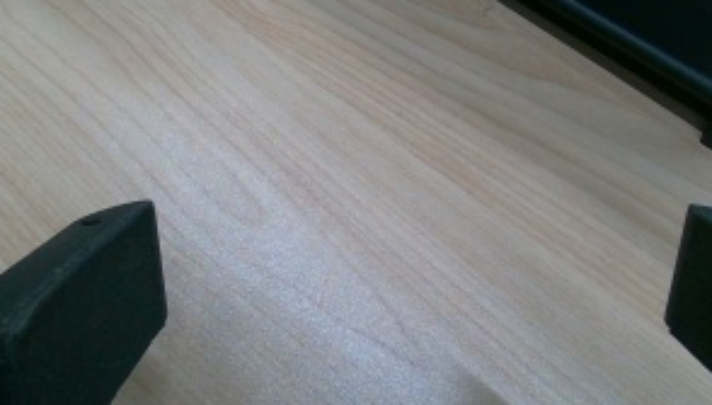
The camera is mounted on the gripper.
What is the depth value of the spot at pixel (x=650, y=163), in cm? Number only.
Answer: 12.2
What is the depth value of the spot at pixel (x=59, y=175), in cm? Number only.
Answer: 8.5
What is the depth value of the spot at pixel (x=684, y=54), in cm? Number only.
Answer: 13.7
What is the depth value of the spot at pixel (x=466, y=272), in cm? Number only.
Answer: 9.3
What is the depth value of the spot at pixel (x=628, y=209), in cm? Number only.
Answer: 11.1
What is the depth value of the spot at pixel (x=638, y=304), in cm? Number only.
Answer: 9.8
